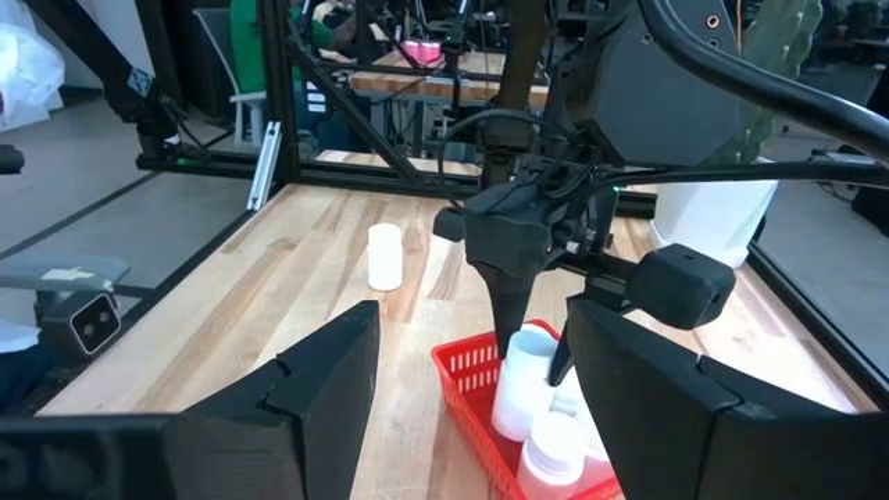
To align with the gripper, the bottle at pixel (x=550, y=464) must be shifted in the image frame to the left.
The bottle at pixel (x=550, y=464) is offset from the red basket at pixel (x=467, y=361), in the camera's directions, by 4.5cm to the right, 3.6cm down and 11.0cm back.
